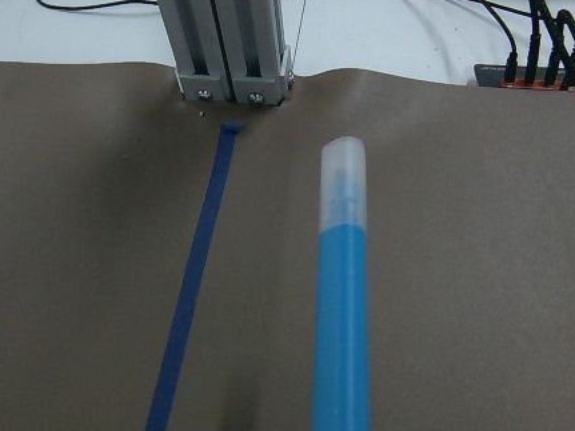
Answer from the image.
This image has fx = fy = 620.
closer to viewer the spot at column 182, row 64 vs the spot at column 342, row 59 ... The spot at column 182, row 64.
